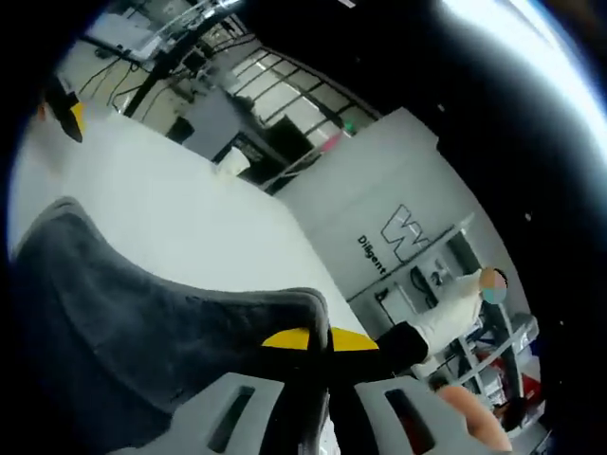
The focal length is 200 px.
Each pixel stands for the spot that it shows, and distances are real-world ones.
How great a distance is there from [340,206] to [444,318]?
1.843 meters

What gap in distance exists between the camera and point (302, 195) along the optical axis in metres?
2.666

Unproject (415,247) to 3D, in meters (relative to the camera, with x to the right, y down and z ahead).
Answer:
(1.256, 0.143, 2.285)

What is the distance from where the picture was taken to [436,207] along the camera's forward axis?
2239 millimetres

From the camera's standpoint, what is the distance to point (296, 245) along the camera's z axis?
697 mm

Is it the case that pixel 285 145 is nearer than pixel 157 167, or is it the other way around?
pixel 157 167

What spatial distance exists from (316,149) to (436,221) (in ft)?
5.912

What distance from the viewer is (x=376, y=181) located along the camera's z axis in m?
2.418

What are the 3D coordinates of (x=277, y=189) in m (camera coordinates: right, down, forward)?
(-0.535, -0.668, 2.736)

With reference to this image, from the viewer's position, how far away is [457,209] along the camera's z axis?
2.144 meters

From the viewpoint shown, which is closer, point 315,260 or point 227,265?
point 227,265

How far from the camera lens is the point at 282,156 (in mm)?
2312

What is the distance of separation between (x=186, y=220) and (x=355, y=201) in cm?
238.7

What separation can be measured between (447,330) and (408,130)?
2.494m

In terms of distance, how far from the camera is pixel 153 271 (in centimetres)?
17.4

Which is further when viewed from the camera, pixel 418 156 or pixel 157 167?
pixel 418 156

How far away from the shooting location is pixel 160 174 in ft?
0.873

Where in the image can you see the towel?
[142,341]
